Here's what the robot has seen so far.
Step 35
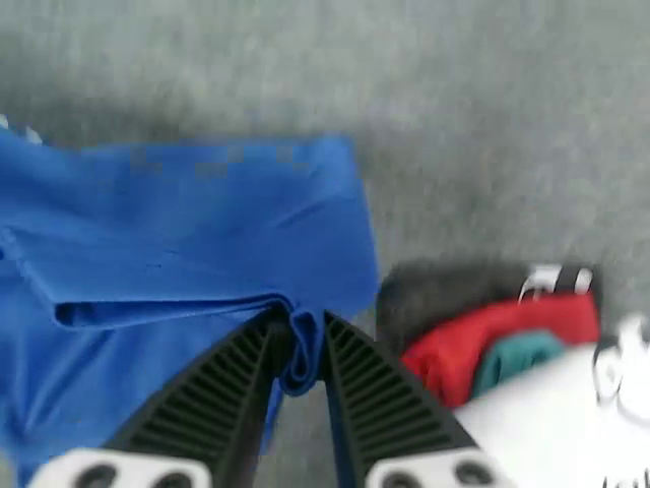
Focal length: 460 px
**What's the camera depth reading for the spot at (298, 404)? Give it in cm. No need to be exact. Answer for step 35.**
27 centimetres

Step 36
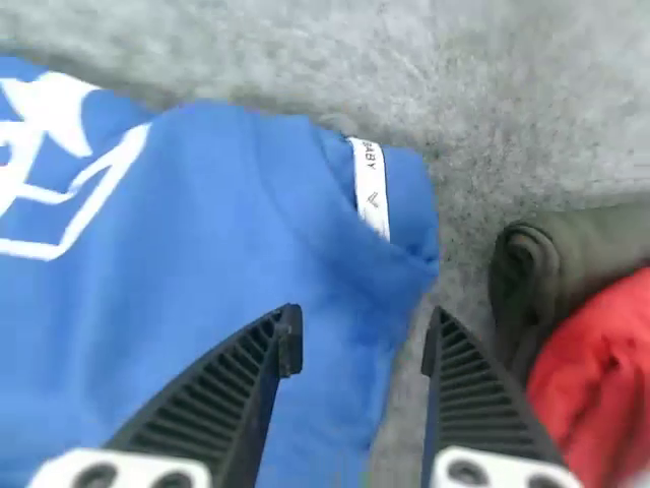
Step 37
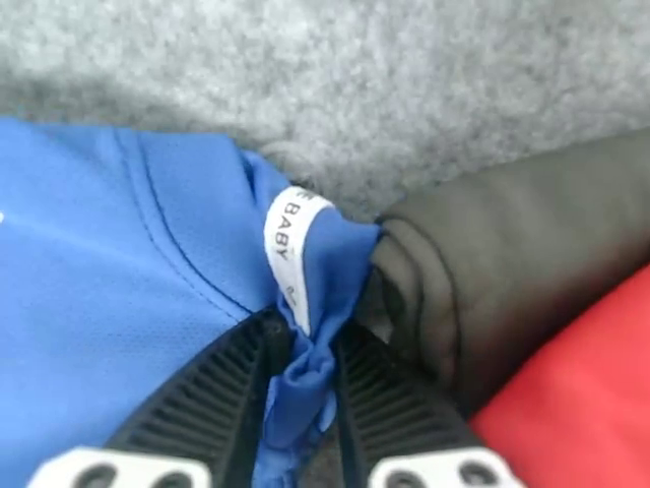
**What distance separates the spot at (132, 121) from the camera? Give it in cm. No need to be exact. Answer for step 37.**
11 centimetres

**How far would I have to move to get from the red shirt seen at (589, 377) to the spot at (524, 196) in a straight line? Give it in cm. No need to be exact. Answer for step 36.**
8 centimetres

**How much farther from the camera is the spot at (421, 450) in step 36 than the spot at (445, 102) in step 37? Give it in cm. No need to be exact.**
8 centimetres

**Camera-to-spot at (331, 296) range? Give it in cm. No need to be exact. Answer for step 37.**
11 centimetres

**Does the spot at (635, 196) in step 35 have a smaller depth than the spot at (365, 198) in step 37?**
no

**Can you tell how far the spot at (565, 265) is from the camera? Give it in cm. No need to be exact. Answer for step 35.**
30 centimetres

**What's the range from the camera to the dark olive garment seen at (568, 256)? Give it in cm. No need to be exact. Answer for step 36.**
16 centimetres

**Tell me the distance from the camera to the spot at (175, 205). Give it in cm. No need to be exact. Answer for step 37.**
11 centimetres

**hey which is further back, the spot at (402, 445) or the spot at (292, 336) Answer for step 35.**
the spot at (292, 336)

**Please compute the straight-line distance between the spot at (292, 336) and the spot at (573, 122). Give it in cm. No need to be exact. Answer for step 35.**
27 centimetres

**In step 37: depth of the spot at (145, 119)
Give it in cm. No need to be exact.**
11 centimetres

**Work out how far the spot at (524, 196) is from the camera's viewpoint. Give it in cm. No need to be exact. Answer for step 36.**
19 centimetres

